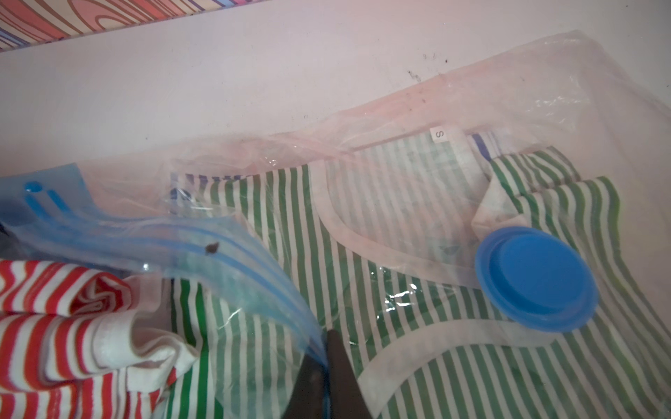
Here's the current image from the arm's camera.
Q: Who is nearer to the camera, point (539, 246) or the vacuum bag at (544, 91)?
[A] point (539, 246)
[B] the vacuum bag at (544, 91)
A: A
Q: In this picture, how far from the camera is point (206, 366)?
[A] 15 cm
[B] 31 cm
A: A
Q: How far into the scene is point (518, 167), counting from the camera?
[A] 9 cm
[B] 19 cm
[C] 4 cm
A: B
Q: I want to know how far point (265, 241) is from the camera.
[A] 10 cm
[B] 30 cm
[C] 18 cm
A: C
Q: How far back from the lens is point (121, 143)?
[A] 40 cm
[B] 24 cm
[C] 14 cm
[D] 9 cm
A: B
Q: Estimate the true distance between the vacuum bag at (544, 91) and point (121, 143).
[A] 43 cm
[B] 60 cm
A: A
